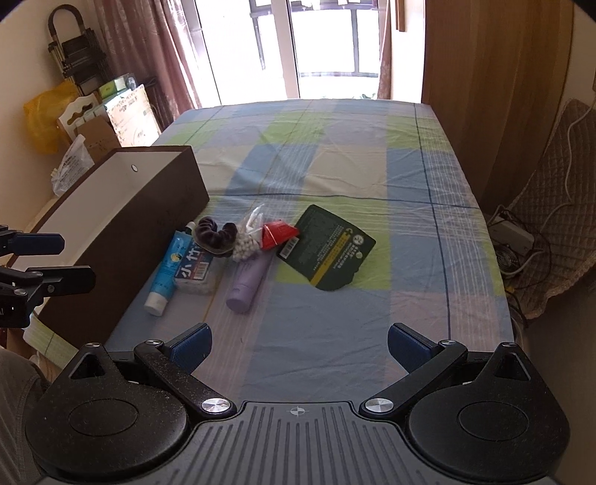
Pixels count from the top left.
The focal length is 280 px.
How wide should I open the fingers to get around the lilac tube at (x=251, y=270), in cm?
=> Approximately 3.3 cm.
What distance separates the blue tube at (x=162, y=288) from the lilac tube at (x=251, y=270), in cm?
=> That's roughly 12.7 cm.
